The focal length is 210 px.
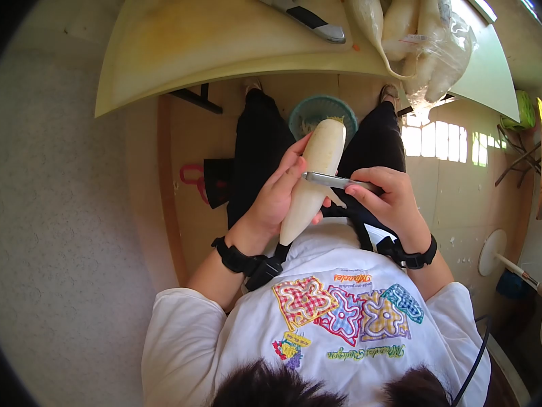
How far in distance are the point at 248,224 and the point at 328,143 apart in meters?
0.156

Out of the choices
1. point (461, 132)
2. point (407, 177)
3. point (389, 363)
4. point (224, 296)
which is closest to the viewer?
point (389, 363)

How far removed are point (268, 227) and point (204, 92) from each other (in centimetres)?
79.7

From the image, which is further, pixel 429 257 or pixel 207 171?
pixel 207 171

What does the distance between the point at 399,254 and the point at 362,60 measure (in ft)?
1.057

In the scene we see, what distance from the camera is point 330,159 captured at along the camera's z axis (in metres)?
0.254

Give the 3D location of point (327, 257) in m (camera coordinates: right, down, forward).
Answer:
(0.085, 0.083, 0.302)

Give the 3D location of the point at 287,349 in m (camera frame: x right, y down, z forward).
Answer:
(0.015, 0.149, 0.175)

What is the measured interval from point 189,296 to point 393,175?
1.119ft

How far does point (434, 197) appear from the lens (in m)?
0.940

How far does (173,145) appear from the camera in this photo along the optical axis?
108.6 centimetres

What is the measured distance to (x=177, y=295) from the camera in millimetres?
273

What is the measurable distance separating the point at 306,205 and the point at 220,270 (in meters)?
0.169

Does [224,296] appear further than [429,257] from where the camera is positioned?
Yes

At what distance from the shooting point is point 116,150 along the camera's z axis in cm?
69.3

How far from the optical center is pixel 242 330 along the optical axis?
192 millimetres

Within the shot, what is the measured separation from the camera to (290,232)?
290 mm

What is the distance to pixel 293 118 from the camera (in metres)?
0.718

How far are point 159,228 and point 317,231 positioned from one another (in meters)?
0.940

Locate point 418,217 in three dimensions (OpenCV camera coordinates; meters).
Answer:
(0.217, 0.020, 0.250)

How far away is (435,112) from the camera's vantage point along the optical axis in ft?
2.670

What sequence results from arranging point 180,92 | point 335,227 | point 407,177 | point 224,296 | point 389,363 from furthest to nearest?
1. point 180,92
2. point 335,227
3. point 224,296
4. point 407,177
5. point 389,363

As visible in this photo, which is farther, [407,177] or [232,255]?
[232,255]
